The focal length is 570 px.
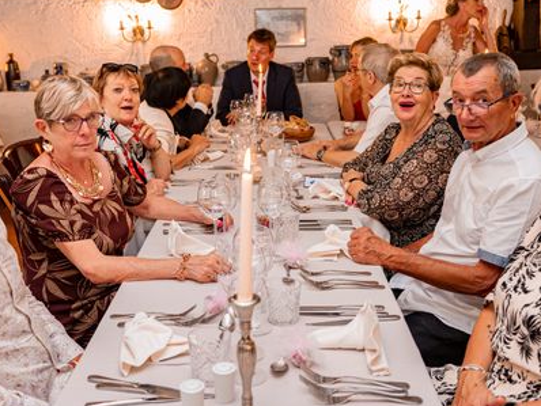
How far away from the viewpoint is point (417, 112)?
8.71 ft

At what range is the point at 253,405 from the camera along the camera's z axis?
1.16m

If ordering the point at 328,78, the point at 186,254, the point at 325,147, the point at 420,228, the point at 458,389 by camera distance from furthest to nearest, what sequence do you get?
the point at 328,78, the point at 325,147, the point at 420,228, the point at 186,254, the point at 458,389

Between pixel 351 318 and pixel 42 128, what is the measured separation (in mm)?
1283

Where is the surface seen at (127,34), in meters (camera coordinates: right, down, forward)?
(-2.14, -2.51, 8.27)

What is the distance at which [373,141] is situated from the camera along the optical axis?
10.8 feet

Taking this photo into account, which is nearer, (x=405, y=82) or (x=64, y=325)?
(x=64, y=325)

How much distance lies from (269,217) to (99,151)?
0.90 meters

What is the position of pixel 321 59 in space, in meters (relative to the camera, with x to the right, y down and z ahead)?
(0.67, -1.91, 7.46)

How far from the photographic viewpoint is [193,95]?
5.24m

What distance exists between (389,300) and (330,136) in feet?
10.8

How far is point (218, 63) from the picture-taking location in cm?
820

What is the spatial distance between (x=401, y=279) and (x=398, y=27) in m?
6.62

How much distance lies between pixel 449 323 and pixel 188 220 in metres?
1.11

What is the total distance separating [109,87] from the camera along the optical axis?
9.83ft

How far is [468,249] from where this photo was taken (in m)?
2.06

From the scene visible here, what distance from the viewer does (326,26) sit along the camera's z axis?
829 cm

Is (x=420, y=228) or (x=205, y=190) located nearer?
(x=205, y=190)

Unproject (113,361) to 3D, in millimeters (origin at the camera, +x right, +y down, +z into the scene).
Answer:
(-373, 377, 1345)

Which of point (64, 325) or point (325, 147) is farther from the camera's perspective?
point (325, 147)

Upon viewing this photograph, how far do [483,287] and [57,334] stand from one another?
137cm

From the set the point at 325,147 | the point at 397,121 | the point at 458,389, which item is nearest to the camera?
the point at 458,389

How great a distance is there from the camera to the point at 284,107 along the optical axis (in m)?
5.19
